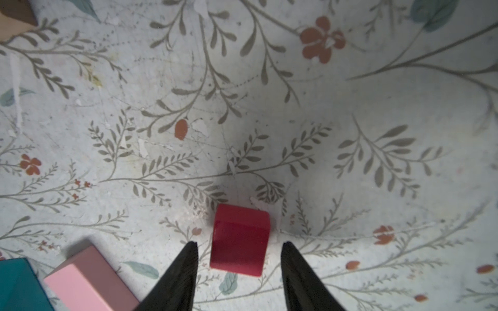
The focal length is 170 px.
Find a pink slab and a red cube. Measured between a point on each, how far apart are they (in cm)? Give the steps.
Pink slab: at (85, 283), depth ≈ 11.0 cm
Red cube: at (241, 231), depth ≈ 9.0 cm
Gap across the image ≈ 10.5 cm
Depth gap = 11.0 - 9.0 = 2.0 cm
Distance = √(gap across the image² + depth gap²) = √(10.5² + 2.0²) = 10.7 cm
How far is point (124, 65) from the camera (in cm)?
9.0
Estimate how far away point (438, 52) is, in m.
0.077
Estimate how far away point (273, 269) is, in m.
0.113
